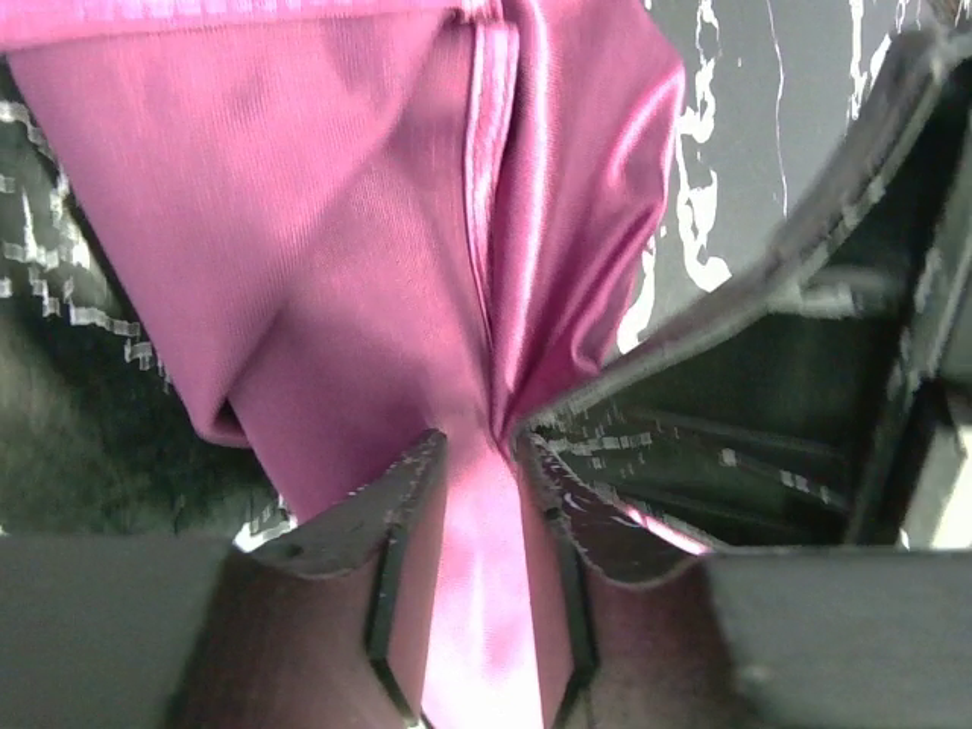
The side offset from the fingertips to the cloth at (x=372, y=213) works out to 1 in left.
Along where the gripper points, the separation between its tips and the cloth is 1 in.
